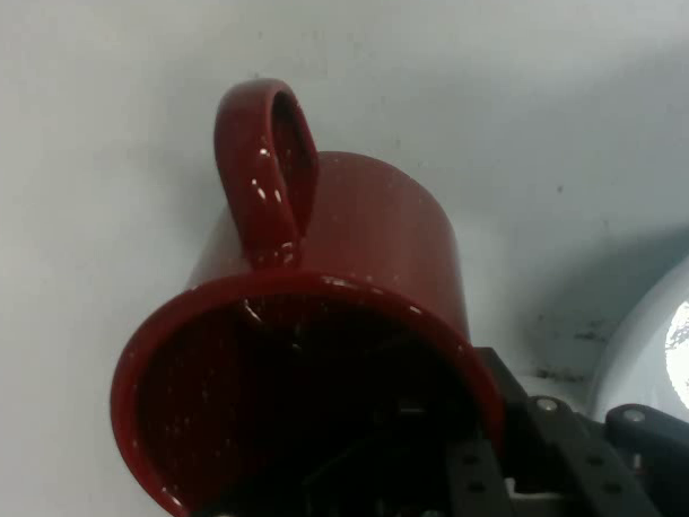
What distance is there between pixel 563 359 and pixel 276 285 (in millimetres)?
162

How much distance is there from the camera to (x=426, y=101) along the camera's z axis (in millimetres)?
237

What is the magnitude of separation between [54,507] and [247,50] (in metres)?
0.239

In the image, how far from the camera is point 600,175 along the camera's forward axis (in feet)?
0.753

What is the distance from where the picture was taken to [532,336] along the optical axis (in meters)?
0.252

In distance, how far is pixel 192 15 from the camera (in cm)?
24.2

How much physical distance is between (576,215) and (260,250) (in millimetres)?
141

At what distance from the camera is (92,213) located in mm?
277

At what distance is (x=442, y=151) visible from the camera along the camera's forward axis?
0.238m

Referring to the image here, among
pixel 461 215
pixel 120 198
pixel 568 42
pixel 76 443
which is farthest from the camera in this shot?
pixel 76 443

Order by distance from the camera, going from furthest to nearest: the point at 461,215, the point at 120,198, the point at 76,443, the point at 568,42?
the point at 76,443 > the point at 120,198 > the point at 461,215 > the point at 568,42

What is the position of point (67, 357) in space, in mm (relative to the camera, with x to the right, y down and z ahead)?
(-121, 43, 302)

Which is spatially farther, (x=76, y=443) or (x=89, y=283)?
(x=76, y=443)

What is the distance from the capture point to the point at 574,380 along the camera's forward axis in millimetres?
255

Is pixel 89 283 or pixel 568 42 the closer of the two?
pixel 568 42

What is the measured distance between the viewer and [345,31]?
9.30 inches

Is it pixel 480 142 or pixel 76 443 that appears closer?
pixel 480 142

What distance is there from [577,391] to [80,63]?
0.222 meters

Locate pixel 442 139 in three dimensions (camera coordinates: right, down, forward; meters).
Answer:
(0.034, -0.041, 0.237)

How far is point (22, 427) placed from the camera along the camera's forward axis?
321 mm

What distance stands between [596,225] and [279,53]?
0.412 feet

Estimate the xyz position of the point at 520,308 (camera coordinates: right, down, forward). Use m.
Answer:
(0.064, 0.018, 0.250)

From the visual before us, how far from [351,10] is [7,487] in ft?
0.909
